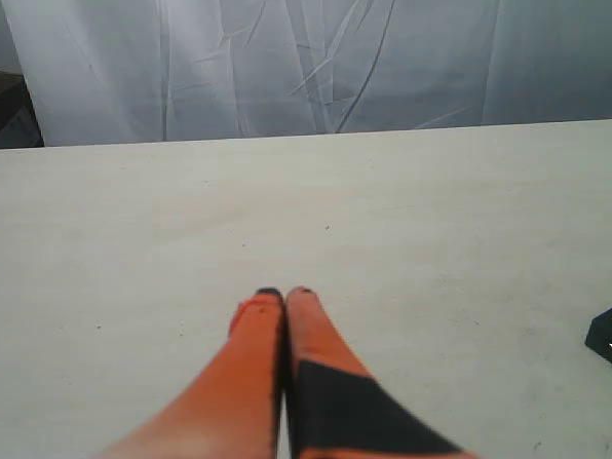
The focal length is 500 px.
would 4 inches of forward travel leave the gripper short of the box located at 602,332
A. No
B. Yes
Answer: B
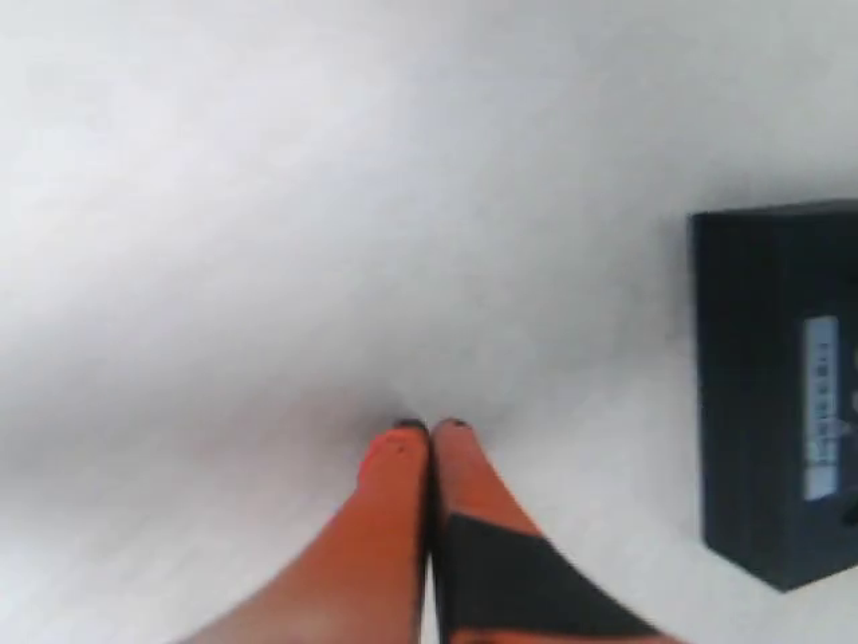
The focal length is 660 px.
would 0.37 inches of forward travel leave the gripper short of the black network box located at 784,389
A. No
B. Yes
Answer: B
